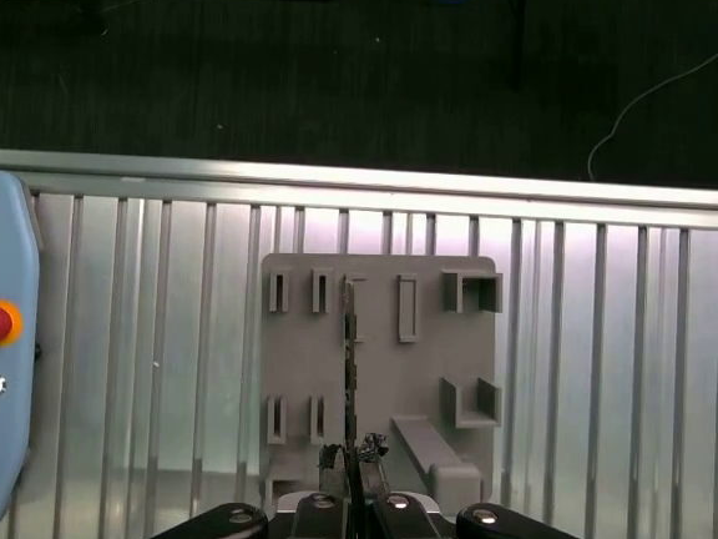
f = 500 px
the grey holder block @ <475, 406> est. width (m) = 0.049
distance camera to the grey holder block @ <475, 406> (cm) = 43.2
